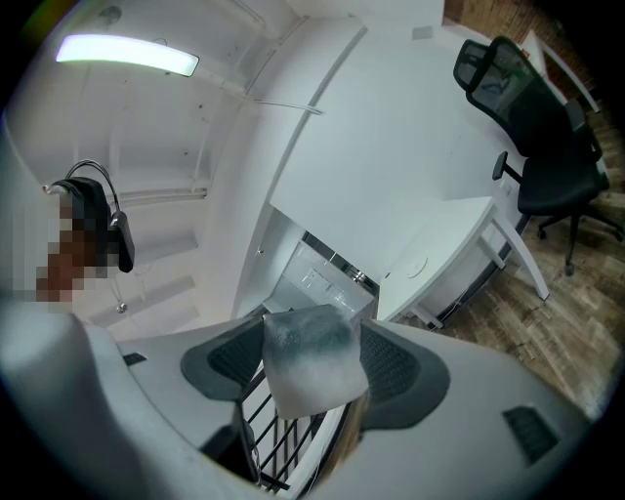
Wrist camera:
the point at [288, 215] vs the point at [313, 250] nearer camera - The point at [288, 215].
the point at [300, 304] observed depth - 16 feet.
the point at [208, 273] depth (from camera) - 9 feet.
